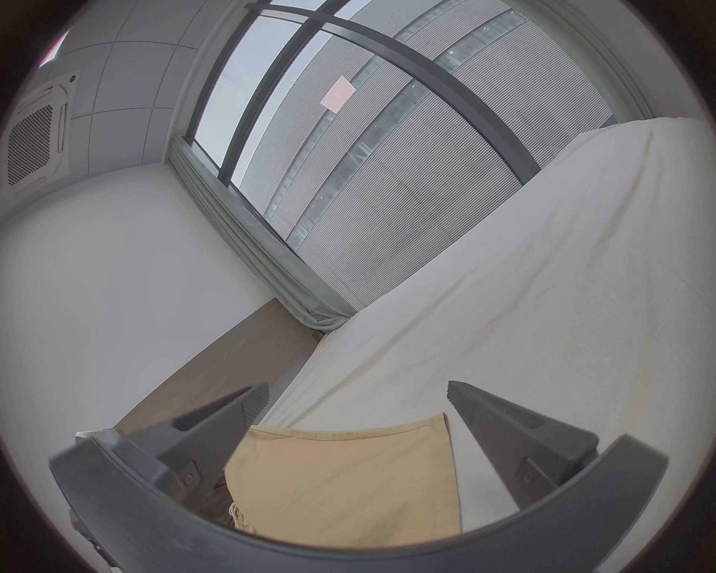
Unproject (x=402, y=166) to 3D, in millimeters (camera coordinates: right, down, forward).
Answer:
(249, -652, 927)

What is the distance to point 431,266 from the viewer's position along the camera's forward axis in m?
0.837

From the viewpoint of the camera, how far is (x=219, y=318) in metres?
1.052

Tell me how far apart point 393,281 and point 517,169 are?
0.931 metres

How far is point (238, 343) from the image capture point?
3.328 feet

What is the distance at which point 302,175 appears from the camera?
1125 mm

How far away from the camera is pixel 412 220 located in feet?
3.369

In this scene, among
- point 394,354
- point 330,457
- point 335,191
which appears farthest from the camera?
point 335,191

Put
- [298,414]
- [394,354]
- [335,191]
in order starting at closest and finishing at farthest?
1. [394,354]
2. [298,414]
3. [335,191]

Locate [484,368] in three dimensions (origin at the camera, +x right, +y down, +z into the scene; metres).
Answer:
(0.179, 0.115, 0.228)

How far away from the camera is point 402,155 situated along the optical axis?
0.904 meters

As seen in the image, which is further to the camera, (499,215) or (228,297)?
(228,297)

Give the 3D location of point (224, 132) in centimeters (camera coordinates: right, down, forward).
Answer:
(-117.9, -137.4, 120.5)

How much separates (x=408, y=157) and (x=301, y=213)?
764 millimetres

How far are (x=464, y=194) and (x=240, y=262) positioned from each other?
5.318 feet

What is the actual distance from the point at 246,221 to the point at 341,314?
3.119 ft

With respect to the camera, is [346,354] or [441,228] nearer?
[346,354]

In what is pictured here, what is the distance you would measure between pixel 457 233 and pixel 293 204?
3.484ft

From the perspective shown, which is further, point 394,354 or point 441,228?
point 441,228

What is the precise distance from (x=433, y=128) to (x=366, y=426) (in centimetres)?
123.9

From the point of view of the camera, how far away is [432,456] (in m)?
0.177

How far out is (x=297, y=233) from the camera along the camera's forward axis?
1.315 m

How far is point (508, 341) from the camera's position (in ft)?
0.746
